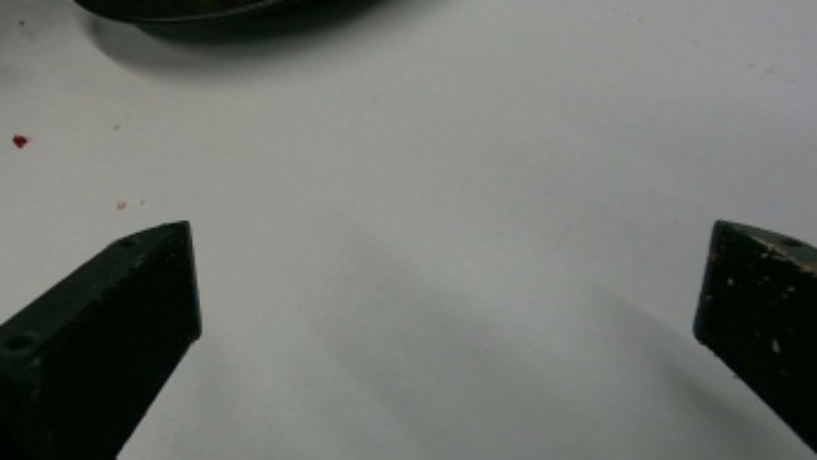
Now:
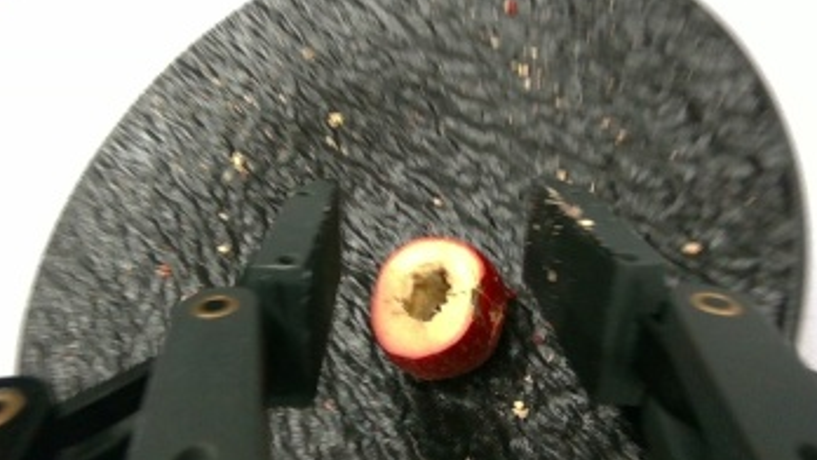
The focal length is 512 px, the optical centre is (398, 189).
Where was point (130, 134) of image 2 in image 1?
out of view
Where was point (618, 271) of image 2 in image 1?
on the gripper
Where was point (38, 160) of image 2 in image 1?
out of view
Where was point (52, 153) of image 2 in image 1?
out of view
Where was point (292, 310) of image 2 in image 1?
on the gripper
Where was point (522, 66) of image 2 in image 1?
out of view
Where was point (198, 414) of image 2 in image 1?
on the gripper
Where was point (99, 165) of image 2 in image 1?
out of view
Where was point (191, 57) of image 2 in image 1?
out of view
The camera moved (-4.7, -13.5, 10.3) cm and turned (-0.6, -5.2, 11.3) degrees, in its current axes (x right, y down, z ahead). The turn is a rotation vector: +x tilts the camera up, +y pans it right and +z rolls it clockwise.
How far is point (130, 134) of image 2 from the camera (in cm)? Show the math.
In image 1: out of view, so can't triangulate
Estimated depth ≈ 18.9 cm
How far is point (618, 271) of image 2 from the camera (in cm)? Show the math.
In image 1: it moves with the camera, so can't triangulate
Estimated depth ≈ 6.7 cm
